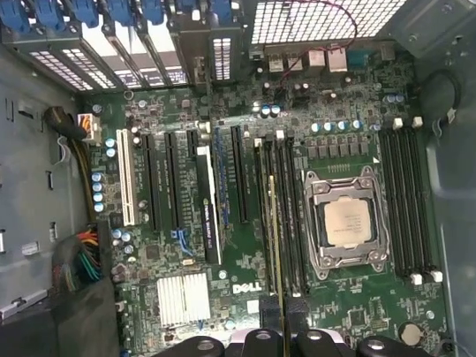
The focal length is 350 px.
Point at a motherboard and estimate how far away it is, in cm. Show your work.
Location: (325, 206)
Edges: (112, 234), (430, 199)
Apparent size = sqrt((430 - 112)^2 + (234 - 199)^2) = 320 px
Actual size ≈ 30.4 cm
Distance from the camera = focal length * actual size / apparent size = 350 * 30.4 / 320 = 33.2 cm
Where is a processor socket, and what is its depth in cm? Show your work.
Location: (348, 235)
Edges: (343, 178), (350, 265)
Apparent size = sqrt((350 - 343)^2 + (265 - 178)^2) = 87 px
Actual size ≈ 8.2 cm
Distance from the camera = focal length * actual size / apparent size = 350 * 8.2 / 87 = 33.0 cm
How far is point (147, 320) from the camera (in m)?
0.316
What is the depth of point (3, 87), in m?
0.214
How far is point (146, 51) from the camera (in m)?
0.251
